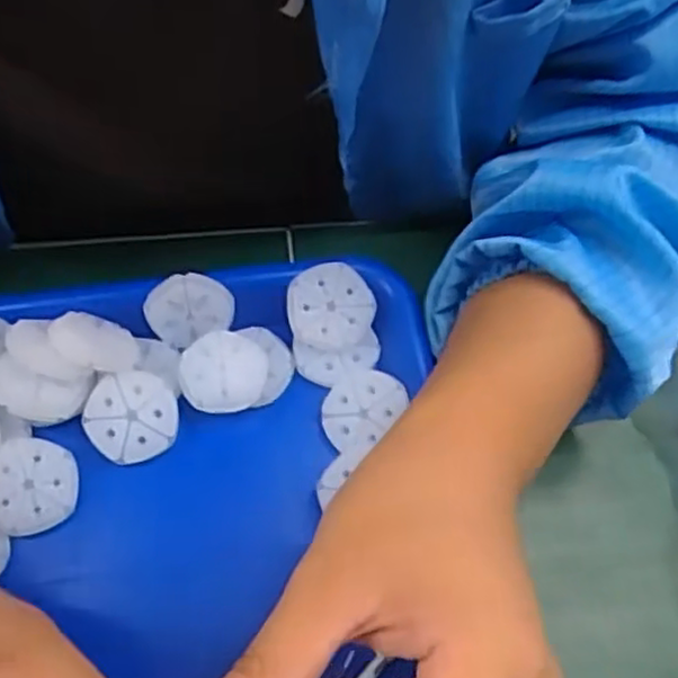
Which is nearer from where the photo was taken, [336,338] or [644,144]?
[644,144]

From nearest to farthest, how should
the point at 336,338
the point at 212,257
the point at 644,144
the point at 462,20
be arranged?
1. the point at 462,20
2. the point at 644,144
3. the point at 336,338
4. the point at 212,257

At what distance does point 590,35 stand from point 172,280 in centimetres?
19.3

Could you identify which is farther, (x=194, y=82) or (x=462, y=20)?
(x=194, y=82)

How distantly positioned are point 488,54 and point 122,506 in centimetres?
24.1

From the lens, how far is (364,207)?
0.386 meters

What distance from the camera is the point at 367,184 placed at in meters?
0.363

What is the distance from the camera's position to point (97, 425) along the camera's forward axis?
0.326 m

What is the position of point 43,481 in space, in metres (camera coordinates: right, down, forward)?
(-0.122, 0.059, 0.317)

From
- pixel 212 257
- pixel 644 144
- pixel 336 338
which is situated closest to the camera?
pixel 644 144

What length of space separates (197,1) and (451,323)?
0.548 ft

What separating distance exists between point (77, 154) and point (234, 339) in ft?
0.366

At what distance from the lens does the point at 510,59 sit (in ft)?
1.024

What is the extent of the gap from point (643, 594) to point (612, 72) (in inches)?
8.53

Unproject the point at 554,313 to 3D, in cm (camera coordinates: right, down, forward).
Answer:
(7.9, -0.9, 28.7)

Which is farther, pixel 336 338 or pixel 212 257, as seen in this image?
pixel 212 257

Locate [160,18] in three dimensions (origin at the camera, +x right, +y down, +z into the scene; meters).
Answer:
(-0.072, -0.129, 0.319)

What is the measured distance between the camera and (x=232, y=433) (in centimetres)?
35.0

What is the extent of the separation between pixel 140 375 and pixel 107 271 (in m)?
0.088

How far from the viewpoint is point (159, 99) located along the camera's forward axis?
13.75 inches

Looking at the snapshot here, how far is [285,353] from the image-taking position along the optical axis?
354 mm

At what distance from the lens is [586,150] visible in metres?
0.328

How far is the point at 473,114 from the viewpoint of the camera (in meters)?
0.340
